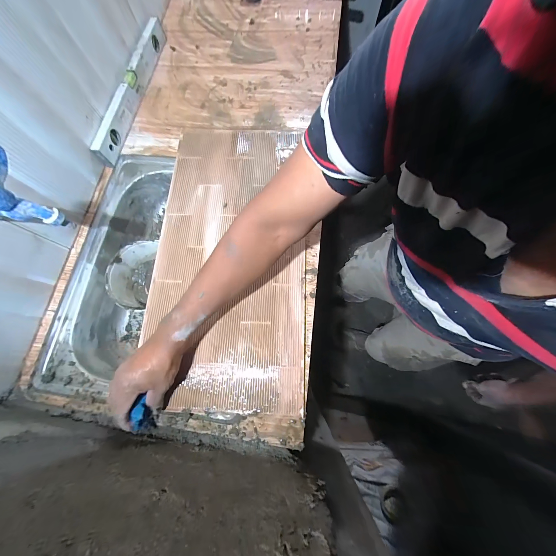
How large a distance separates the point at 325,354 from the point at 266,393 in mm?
1020

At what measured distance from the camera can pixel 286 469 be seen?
0.34 metres

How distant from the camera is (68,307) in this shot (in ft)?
1.54

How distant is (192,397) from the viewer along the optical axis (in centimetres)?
39.4

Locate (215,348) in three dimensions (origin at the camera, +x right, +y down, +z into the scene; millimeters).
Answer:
(-111, 126, 421)

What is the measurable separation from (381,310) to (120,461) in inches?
53.83

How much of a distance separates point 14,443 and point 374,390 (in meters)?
1.33

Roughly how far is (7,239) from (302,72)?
0.74 m

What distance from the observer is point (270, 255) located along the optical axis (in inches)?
13.37

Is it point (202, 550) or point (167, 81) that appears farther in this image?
point (167, 81)

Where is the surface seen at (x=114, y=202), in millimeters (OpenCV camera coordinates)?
(-378, -175, 542)

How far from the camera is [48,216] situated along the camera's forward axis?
343 mm

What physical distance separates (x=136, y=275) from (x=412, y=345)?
76.4 cm

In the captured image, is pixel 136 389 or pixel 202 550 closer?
pixel 202 550

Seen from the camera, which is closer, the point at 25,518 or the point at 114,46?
the point at 25,518

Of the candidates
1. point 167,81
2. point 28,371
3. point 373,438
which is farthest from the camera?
point 373,438

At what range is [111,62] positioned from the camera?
0.55 meters

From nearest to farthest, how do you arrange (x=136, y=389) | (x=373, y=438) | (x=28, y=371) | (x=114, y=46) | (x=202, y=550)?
(x=202, y=550)
(x=136, y=389)
(x=28, y=371)
(x=114, y=46)
(x=373, y=438)

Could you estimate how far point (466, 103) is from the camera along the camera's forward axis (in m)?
0.15

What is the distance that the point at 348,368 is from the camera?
51.31 inches

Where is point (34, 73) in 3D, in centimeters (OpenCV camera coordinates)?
(-41.3, -34.7, 39.8)

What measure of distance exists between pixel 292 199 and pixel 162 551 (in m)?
0.34

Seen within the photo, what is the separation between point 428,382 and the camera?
3.927ft
